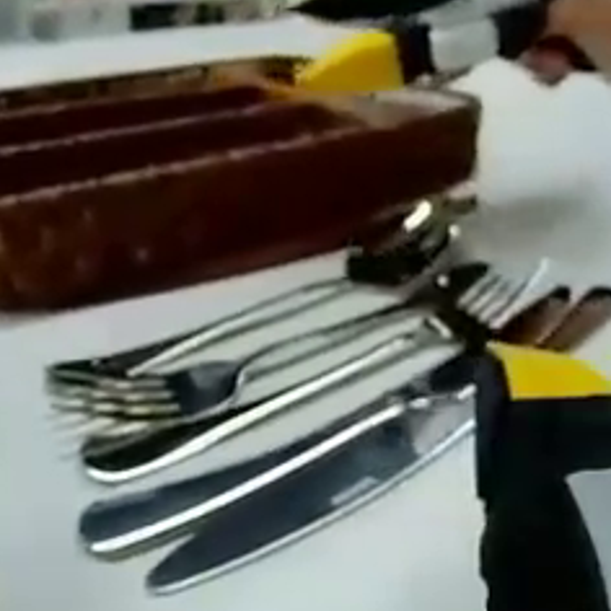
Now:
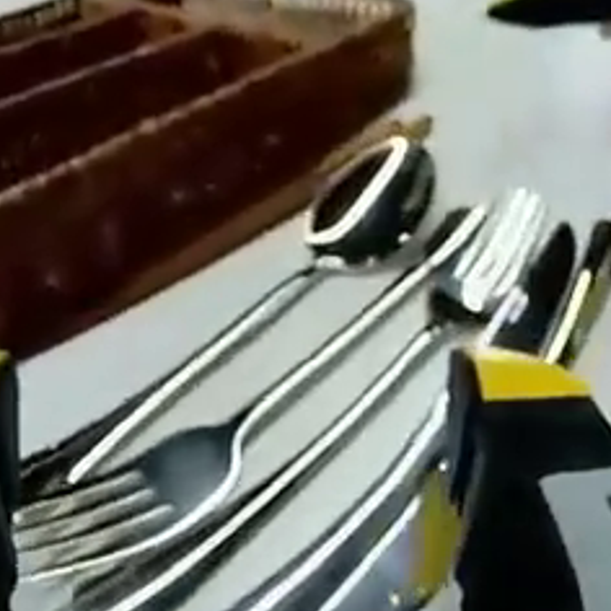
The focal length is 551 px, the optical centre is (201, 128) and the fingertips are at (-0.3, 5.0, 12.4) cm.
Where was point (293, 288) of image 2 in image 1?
[324, 292]
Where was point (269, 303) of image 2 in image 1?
[301, 297]
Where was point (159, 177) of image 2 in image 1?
[239, 195]
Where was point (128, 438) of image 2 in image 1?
[166, 361]
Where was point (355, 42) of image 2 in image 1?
[420, 125]
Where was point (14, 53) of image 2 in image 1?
[143, 99]
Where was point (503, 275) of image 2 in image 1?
[500, 311]
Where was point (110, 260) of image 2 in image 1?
[187, 246]
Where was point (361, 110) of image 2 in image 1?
[419, 182]
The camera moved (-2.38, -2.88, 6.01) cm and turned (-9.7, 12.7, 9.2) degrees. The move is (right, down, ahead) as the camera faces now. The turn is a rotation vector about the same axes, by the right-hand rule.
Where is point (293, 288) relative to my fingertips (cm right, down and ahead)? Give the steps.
Same point in image 1: (324, 292)
Lens distortion: small
Without the rotation = (324, 292) rotated by (9.7, -12.7, -9.2) degrees = (214, 181)
Disparity in y = 181 - 288 = -107 px
Pixels from centre = 181 - 128 = 53 px
Depth = (focal length * move down - pixels from centre * move ahead) / disparity = (551 * (-2.88) - 53 * 6.01) / (-107) = (-1586.88 - 318.53) / (-107) = -1905.41 / (-107) = 17.8 cm
Right of the camera ≈ 3.1 cm
Down from the camera ≈ 5.4 cm
From the fingertips = (right, down, depth) - fingertips = (3.1, 5.4, 17.8) - (-0.3, 5.0, 12.4) = (3.4, 0.4, 5.4) cm
Would closing now pinch that exact spot? no
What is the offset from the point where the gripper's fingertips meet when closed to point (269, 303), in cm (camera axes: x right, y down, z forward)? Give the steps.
Same point in image 1: (301, 297)
Lens distortion: small
Without the rotation = (301, 297) rotated by (9.7, -12.7, -9.2) degrees = (194, 189)
Disparity in y = 189 - 303 = -114 px
Pixels from centre = 189 - 128 = 61 px
Depth = (focal length * move down - pixels from centre * move ahead) / disparity = (551 * (-2.88) - 61 * 6.01) / (-114) = (-1586.88 - 366.61) / (-114) = -1953.49 / (-114) = 17.1 cm
Right of the camera ≈ 2.2 cm
Down from the camera ≈ 5.7 cm
From the fingertips = (right, down, depth) - fingertips = (2.2, 5.7, 17.1) - (-0.3, 5.0, 12.4) = (2.5, 0.7, 4.7) cm
Would closing now pinch that exact spot? no
